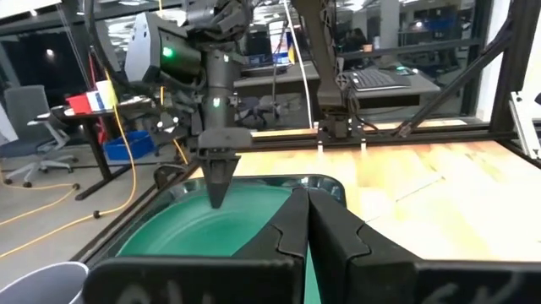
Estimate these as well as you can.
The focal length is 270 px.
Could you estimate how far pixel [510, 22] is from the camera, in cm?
55.0cm from the camera.

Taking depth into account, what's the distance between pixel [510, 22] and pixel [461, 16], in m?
I get 3.392m.

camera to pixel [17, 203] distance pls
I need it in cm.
Roughly 263.6cm.

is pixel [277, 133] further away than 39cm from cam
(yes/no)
Yes

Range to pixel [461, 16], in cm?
Pixel [461, 16] sits about 314.6cm away.

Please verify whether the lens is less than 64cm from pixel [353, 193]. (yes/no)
Yes

